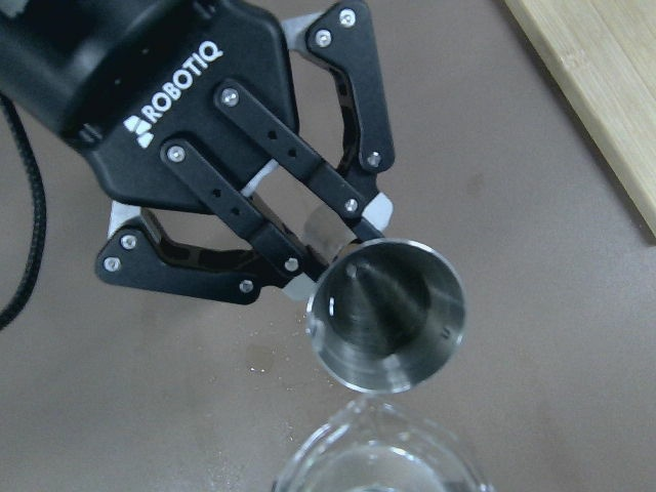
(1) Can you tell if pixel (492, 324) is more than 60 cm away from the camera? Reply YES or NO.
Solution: NO
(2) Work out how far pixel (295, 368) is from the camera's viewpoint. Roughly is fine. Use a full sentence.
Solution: From the lens, pixel (295, 368) is about 35 cm away.
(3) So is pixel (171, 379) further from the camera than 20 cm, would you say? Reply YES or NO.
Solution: YES
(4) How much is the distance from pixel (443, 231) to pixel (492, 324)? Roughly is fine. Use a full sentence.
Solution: Taking depth into account, pixel (443, 231) and pixel (492, 324) are 7 cm apart.
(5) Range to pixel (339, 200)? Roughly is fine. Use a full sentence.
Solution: The camera sees pixel (339, 200) at a depth of 16 cm.
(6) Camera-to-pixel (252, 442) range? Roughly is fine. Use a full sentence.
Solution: From where the picture was taken, pixel (252, 442) is about 35 cm away.
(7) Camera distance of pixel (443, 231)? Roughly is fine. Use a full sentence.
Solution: The distance between the lens and pixel (443, 231) is 34 cm.
